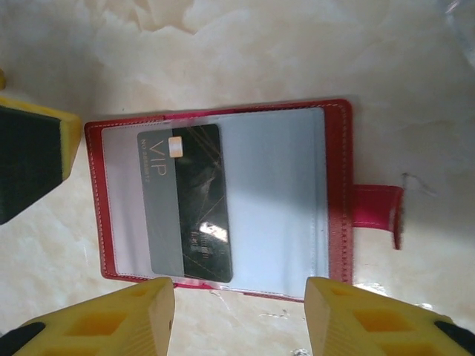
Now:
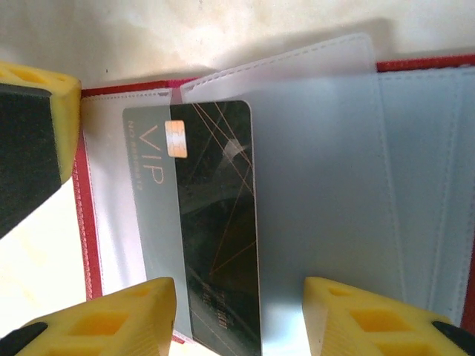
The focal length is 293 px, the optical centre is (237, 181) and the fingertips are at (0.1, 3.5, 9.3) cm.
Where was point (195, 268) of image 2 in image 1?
[187, 224]
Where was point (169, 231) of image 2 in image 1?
[167, 205]
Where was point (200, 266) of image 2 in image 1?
[190, 222]
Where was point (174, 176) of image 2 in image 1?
[174, 169]
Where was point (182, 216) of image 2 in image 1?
[179, 192]
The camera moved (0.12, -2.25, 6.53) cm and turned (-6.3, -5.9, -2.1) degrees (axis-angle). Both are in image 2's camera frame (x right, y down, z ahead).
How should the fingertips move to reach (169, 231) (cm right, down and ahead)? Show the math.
Match in image 1: (167, 205)
Lens distortion: small
Corrected for the turn = (167, 205) rotated by (6.3, 5.9, 2.1) degrees = (198, 171)
Disparity in y = 171 - 231 = -60 px
Pixels from centre = 171 - 181 = -10 px
Depth = (focal length × move down - pixels from centre × move ahead) / disparity = (293 × (-2.25) - (-10) × 6.53) / (-60) = (-659.25 - (-65.3)) / (-60) = -593.95 / (-60) = 9.9 cm
Right of the camera = (x - centre x) × depth / focal length = (169 - 237) × 9.9 / 293 = -2.3 cm
Down from the camera = (y - centre y) × depth / focal length = (231 - 181) × 9.9 / 293 = 1.7 cm
Offset = (right, down, depth) - fingertips = (-2.3, 1.7, 9.9) - (0.1, 3.5, 9.3) = (-2.4, -1.8, 0.6) cm
If I closed now, would that point be between the fingertips? maybe
